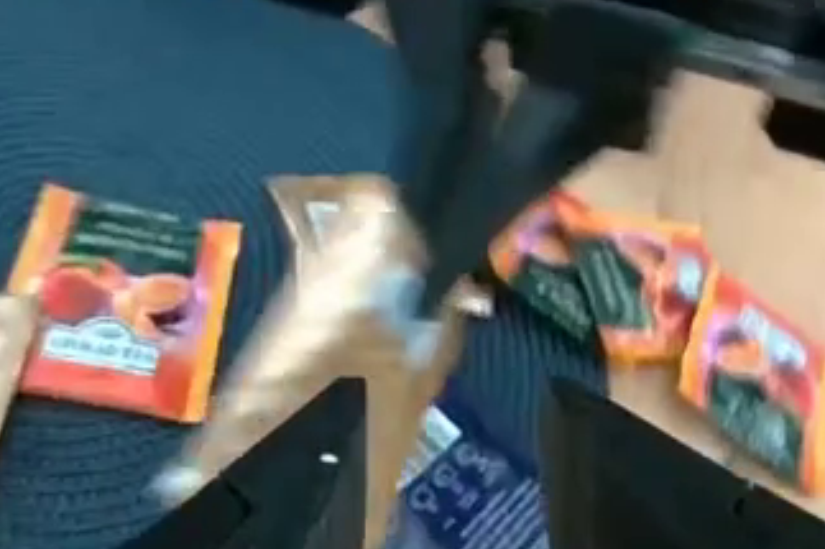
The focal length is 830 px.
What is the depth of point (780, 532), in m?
0.064
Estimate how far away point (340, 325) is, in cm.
16.6
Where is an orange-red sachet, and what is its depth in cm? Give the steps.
Pixel: (126, 266)
Edges: (10, 282), (223, 325)
Apparent size = sqrt((223 - 10)^2 + (325 - 282)^2) = 217 px
Physical size ≈ 6.6 cm
Distance = focal length * physical size / apparent size = 830 * 6.6 / 217 = 25.2 cm
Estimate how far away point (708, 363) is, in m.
0.316
